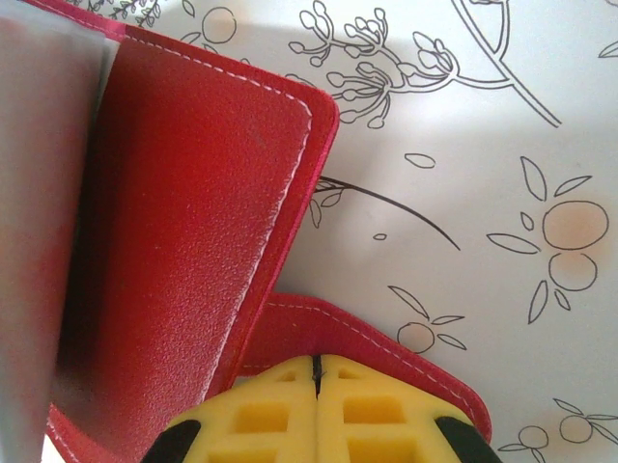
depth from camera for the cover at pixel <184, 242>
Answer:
The estimated depth of the cover at pixel <184, 242> from the camera is 8.2 centimeters.
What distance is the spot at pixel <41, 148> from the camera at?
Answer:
The distance from the camera to the spot at pixel <41, 148> is 6.9 centimeters.
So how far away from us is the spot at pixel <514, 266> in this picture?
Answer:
In camera coordinates, the spot at pixel <514, 266> has a depth of 8.4 centimeters.
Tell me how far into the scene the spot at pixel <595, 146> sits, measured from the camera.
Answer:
The camera is separated from the spot at pixel <595, 146> by 7.8 centimeters.
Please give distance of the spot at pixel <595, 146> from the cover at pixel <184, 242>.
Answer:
The estimated distance from the cover at pixel <184, 242> to the spot at pixel <595, 146> is 8.9 centimeters.
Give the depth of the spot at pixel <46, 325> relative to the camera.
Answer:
The spot at pixel <46, 325> appears at a camera distance of 7.7 centimeters.
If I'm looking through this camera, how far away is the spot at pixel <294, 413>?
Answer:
In this image, the depth of the spot at pixel <294, 413> is roughly 6.6 centimeters.
